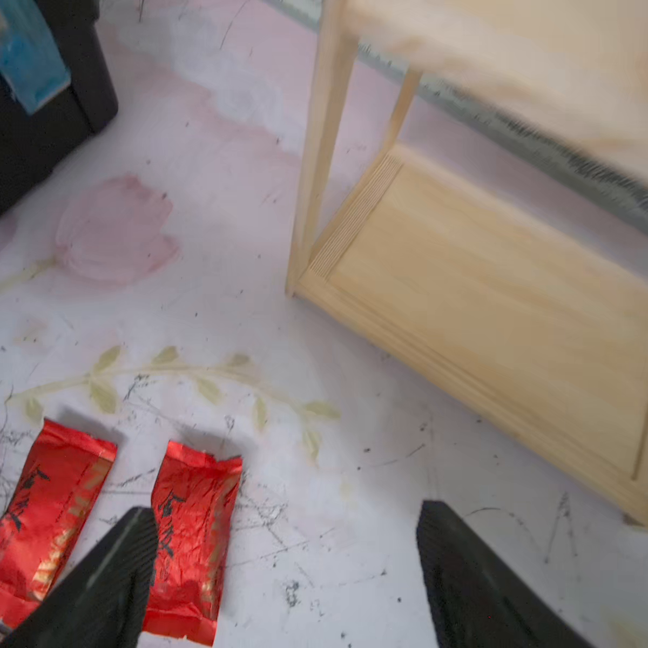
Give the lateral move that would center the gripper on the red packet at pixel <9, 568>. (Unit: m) 0.167 m to the left, approximately.
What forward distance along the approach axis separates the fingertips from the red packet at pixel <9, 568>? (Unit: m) The red packet at pixel <9, 568> is 0.069 m ahead.
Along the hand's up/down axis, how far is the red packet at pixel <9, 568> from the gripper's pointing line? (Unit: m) Approximately 0.137 m down.
